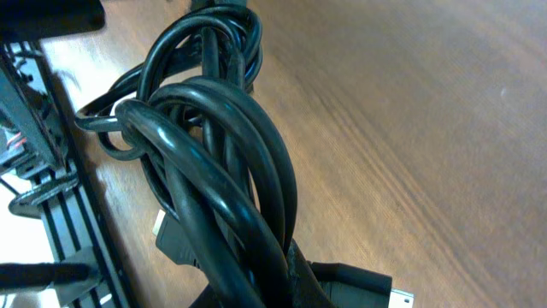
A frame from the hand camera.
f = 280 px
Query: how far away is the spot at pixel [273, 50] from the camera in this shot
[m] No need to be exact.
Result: 0.44
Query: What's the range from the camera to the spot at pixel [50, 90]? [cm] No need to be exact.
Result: 42
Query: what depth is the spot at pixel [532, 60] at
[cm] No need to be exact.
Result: 40
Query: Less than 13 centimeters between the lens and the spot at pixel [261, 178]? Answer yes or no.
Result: Yes.
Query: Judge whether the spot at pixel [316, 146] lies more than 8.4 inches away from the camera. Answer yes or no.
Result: Yes.
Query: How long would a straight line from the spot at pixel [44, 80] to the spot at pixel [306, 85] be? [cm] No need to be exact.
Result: 40
